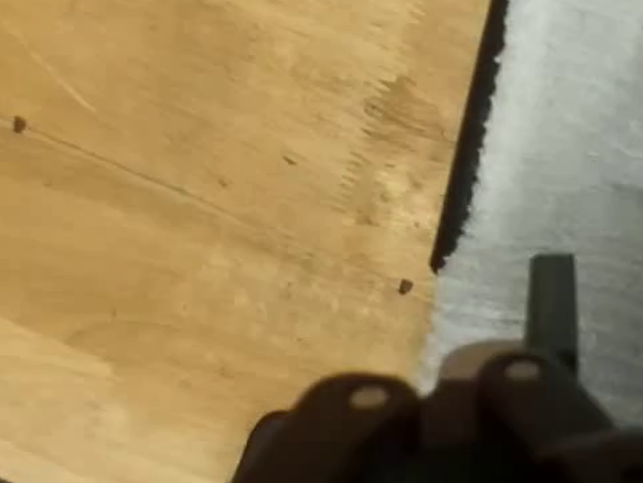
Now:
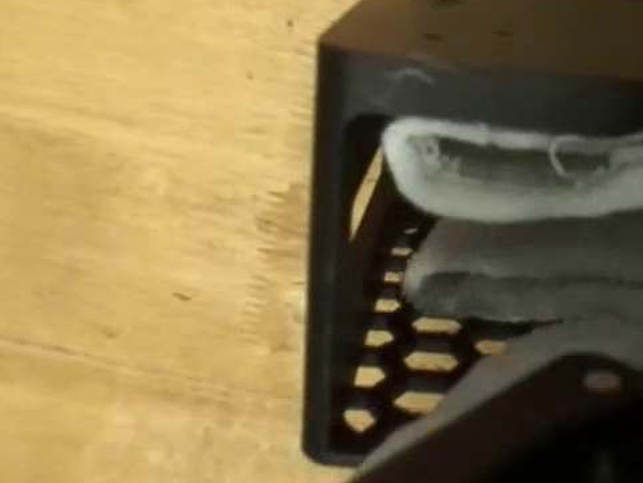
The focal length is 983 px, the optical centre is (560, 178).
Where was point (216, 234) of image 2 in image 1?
[329, 110]
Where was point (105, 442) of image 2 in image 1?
[202, 280]
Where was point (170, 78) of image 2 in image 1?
out of view
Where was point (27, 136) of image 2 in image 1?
out of view
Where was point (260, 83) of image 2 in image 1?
out of view
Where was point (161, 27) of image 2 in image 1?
out of view
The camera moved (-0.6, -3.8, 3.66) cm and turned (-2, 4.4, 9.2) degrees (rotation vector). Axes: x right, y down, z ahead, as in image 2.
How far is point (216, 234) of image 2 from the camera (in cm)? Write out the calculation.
In image 1: (329, 110)
Lens distortion: small
Corrected for the turn = (329, 110) rotated by (2, -4.4, -9.2) degrees = (236, 119)
Disparity in y = 119 - 234 = -115 px
Pixels from centre = 119 - 178 = -59 px
Depth = (focal length * move down - pixels from centre * move ahead) / disparity = (983 * (-3.8) - (-59) * 3.66) / (-115) = (-3735.4 - (-215.94)) / (-115) = -3519.46 / (-115) = 30.6 cm
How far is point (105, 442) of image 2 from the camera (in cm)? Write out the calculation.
In image 1: (202, 280)
Lens distortion: small
Corrected for the turn = (202, 280) rotated by (2, -4.4, -9.2) degrees = (135, 312)
Disparity in y = 312 - 442 = -130 px
Pixels from centre = 312 - 178 = 134 px
Depth = (focal length * move down - pixels from centre * move ahead) / disparity = (983 * (-3.8) - 134 * 3.66) / (-130) = (-3735.4 - 490.44) / (-130) = -4225.84 / (-130) = 32.5 cm
